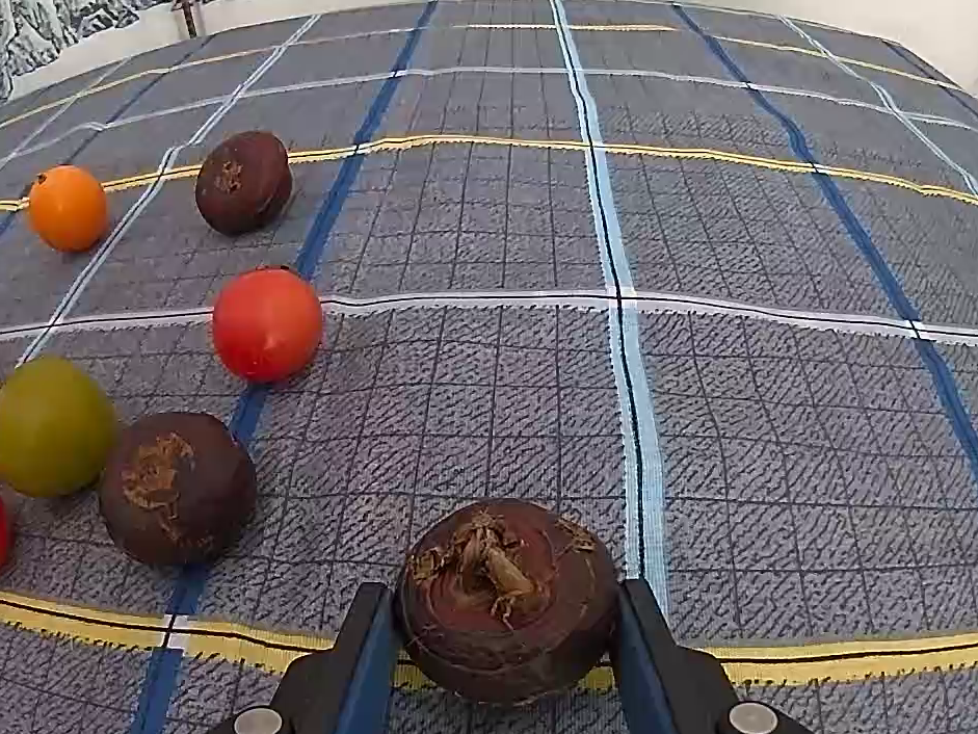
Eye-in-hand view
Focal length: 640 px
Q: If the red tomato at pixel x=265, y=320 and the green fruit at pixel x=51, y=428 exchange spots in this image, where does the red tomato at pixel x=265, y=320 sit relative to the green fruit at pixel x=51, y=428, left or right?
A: Left.
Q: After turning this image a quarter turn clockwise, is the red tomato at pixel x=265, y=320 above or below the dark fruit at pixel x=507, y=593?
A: Above.
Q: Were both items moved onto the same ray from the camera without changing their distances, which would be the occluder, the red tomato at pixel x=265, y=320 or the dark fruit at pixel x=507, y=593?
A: The dark fruit.
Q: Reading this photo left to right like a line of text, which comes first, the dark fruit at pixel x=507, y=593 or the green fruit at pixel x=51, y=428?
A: The green fruit.
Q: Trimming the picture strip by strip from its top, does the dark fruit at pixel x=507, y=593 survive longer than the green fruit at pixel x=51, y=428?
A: Yes.
